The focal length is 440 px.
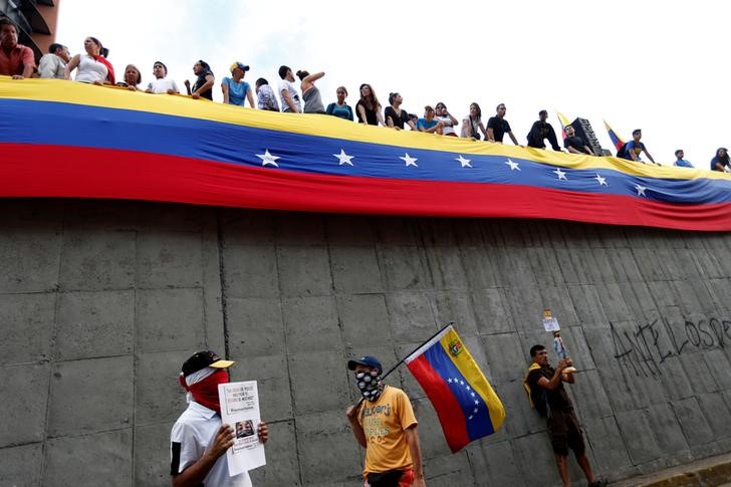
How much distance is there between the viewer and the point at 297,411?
4.51 m

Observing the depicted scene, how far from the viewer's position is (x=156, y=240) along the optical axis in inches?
182

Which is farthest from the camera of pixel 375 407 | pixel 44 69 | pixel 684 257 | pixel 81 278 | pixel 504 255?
pixel 684 257

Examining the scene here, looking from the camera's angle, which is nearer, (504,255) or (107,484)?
(107,484)

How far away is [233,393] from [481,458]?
153 inches

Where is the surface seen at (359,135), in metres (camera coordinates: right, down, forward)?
(-0.08, -1.48, 6.04)

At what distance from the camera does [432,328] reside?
5.62 metres

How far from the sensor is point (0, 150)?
12.9ft

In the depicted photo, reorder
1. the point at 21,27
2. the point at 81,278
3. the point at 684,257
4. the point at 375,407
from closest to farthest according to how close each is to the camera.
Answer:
the point at 375,407, the point at 81,278, the point at 684,257, the point at 21,27

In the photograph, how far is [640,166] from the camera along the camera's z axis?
29.2ft

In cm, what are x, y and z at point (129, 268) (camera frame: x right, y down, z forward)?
(-235, 25, 439)

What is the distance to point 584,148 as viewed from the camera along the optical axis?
10.5 m

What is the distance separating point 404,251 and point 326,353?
1.80 metres

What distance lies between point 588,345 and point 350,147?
4591 mm

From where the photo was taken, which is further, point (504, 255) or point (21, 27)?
point (21, 27)

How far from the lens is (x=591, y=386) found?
632 centimetres

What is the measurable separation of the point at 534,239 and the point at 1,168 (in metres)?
6.80

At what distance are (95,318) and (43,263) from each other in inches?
28.3

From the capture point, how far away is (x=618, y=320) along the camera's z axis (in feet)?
23.2

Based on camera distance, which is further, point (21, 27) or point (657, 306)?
point (21, 27)

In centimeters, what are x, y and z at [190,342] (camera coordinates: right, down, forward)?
(-171, 97, 432)

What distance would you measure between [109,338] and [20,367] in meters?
0.67

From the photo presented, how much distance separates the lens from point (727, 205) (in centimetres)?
956
